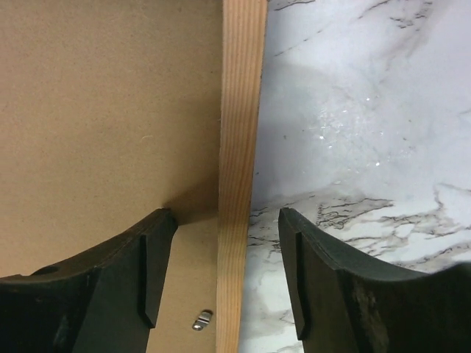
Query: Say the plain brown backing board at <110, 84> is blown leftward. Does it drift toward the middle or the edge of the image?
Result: the edge
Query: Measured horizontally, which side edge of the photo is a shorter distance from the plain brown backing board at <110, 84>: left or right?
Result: left
